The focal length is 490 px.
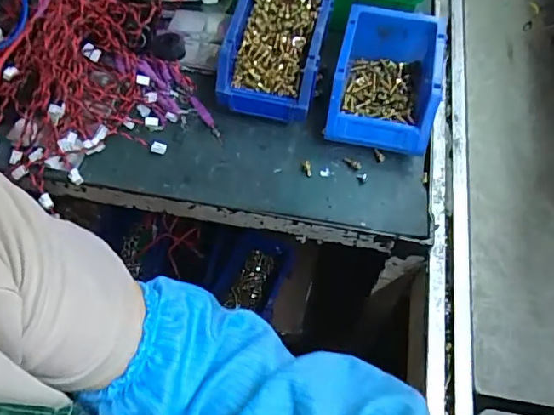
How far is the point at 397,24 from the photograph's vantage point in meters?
0.553

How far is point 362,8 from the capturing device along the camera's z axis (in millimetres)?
548

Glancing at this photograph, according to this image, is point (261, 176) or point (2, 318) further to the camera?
point (261, 176)

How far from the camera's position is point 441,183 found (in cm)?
54.0

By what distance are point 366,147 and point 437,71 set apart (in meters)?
0.108

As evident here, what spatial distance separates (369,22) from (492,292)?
322mm

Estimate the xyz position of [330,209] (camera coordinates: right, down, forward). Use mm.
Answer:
(54, 2, 492)

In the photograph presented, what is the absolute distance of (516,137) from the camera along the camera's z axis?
23.01 inches

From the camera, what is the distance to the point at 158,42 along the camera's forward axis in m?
0.575

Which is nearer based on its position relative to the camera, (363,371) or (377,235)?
(363,371)

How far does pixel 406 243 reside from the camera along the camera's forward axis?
0.487 meters

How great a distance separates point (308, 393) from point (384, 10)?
430 mm

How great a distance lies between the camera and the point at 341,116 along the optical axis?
0.517m

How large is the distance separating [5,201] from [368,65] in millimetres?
464

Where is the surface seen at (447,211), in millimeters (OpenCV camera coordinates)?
(184, 4, 525)

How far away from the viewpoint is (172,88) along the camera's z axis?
22.25 inches

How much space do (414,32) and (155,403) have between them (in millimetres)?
480

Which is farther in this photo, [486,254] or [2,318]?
[486,254]

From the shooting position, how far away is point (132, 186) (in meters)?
0.509

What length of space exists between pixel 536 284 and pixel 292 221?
25.0 centimetres

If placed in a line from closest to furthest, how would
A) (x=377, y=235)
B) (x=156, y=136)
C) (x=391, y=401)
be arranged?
(x=391, y=401) < (x=377, y=235) < (x=156, y=136)

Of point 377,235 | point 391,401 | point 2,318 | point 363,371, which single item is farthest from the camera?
point 377,235

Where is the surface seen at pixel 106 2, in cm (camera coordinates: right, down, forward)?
(-18.7, -22.5, 53.4)
